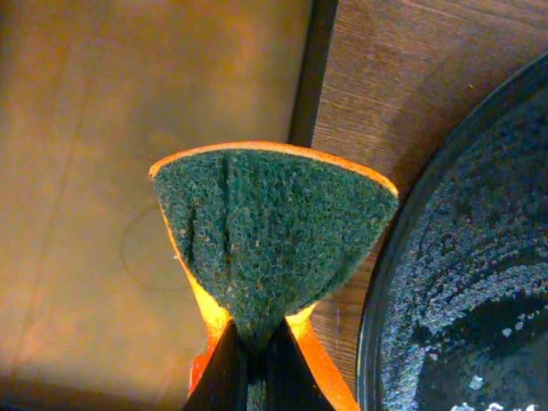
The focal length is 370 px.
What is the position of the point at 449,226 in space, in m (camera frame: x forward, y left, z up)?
(0.193, -0.090, -0.011)

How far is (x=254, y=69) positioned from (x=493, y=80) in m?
0.127

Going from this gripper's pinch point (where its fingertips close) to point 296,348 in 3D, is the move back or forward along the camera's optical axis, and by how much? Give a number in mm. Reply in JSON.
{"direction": "back", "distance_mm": 22}

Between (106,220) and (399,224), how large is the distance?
0.492ft

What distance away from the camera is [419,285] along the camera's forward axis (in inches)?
7.54

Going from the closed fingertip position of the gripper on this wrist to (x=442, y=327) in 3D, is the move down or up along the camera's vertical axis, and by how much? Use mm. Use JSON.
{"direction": "down", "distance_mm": 29}

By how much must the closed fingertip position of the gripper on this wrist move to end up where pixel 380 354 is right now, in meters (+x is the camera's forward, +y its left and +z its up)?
(0.092, -0.058, -0.041)

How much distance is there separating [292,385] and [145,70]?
0.585 ft

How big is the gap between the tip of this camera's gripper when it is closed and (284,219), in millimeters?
34

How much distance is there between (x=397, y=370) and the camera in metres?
0.191

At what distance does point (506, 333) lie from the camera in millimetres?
197

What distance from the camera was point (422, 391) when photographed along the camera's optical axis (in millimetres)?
194

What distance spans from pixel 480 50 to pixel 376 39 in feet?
0.182

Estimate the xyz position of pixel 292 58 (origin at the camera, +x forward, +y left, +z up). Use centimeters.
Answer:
(19.3, -1.0, 7.6)

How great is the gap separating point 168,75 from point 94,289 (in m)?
0.120

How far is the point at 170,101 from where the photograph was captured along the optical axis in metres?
0.192

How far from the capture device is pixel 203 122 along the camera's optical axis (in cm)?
19.3

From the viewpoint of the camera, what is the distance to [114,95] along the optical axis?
19.1 centimetres

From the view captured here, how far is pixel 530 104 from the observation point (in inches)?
7.53

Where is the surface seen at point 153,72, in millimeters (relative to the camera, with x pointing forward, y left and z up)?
(191, 63, 69)

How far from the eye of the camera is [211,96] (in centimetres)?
19.3

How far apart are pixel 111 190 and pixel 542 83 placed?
0.227 m
